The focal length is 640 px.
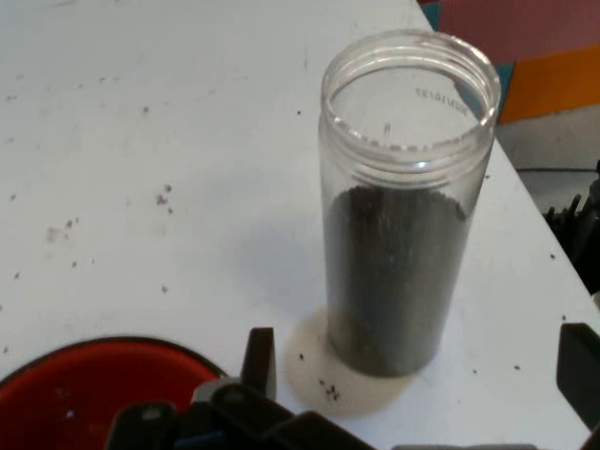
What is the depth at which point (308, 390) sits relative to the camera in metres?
0.350

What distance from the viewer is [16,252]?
1.378 feet

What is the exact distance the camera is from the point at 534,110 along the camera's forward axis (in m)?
1.209

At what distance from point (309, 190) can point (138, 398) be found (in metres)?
0.182

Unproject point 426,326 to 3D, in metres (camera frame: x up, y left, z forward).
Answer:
(-0.049, -0.062, 0.311)

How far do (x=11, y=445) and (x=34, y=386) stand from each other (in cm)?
3.1

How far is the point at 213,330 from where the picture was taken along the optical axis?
0.376m

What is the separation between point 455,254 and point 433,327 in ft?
0.209

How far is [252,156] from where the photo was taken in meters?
0.457

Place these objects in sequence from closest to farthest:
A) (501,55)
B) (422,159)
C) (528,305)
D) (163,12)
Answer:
1. (422,159)
2. (528,305)
3. (163,12)
4. (501,55)

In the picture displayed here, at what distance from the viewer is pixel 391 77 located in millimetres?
238

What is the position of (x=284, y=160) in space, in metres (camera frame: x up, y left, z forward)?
(0.046, 0.011, 0.453)

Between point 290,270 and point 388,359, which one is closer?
point 388,359

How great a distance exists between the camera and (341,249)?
26.8 cm

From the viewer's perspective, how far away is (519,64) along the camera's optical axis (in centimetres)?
110.0

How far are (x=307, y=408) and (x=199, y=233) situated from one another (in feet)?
0.459

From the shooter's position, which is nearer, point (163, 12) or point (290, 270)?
point (290, 270)

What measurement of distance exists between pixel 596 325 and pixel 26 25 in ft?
1.674

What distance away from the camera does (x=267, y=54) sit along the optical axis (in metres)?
0.524

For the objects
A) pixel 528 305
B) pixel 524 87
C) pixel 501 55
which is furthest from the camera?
pixel 524 87

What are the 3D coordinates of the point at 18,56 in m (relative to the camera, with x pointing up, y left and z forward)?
(0.142, 0.237, 0.542)

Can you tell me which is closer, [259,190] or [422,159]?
[422,159]

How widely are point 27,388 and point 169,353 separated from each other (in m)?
0.069
